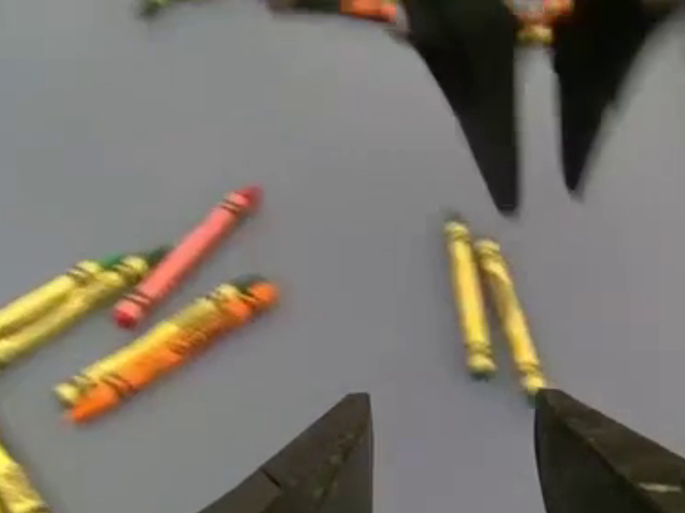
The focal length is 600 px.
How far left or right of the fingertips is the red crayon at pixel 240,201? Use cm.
left: 8.3

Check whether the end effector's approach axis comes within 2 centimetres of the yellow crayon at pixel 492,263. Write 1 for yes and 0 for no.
0

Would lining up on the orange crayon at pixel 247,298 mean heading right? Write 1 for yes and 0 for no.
0

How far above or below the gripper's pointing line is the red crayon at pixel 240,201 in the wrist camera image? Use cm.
up: 1.3

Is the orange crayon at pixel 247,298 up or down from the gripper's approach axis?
down

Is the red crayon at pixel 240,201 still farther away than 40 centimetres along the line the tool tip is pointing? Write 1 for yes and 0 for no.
0

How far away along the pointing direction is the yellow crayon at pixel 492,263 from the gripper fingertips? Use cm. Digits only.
17.4

